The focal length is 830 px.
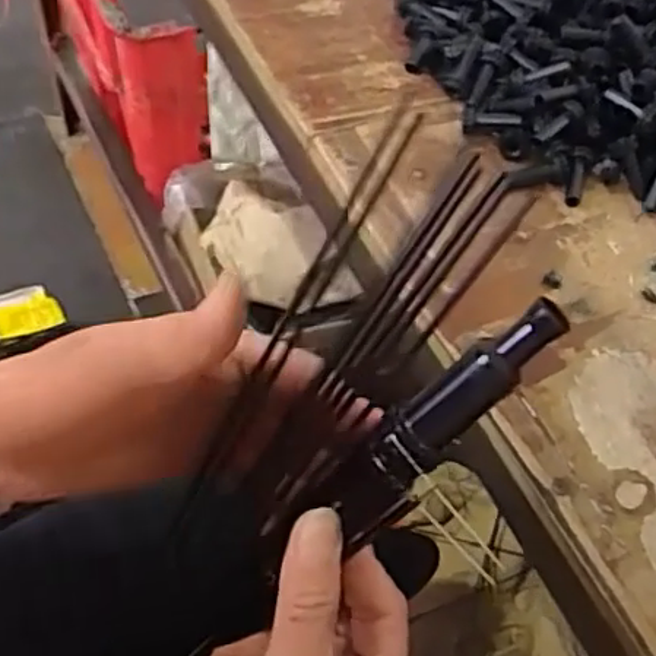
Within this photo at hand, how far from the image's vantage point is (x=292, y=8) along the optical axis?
580 mm

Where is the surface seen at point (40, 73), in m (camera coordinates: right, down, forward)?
(-0.491, -0.435, 1.502)

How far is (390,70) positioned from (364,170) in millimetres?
85

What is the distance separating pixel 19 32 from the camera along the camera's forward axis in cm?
155.1

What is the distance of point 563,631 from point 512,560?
12.3 cm

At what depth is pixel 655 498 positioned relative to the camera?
39.0 cm

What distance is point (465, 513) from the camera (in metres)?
1.117

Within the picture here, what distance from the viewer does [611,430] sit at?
41.3 cm

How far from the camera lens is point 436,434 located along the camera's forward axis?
0.259 m

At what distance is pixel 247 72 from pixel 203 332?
13.22 inches

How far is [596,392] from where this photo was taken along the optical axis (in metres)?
0.425

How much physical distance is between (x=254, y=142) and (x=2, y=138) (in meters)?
0.749

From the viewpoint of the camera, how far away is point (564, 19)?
0.548 m

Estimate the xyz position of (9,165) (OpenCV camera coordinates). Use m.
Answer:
(-0.532, -0.270, 1.463)

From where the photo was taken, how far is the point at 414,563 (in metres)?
0.913

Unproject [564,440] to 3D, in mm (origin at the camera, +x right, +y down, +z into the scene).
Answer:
(120, 57, 405)

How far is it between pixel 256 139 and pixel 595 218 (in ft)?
1.594
